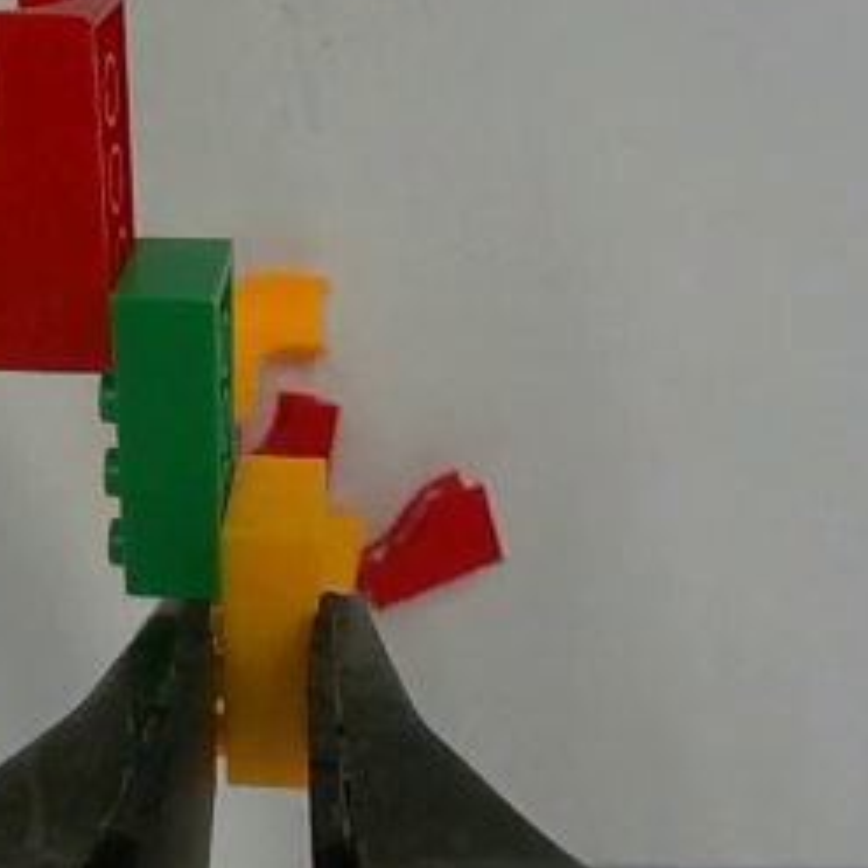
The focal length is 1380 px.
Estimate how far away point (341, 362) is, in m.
0.303
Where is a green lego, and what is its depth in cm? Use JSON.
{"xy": [166, 393], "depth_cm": 12.6}
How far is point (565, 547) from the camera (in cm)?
32.9
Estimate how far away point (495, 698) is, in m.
0.331
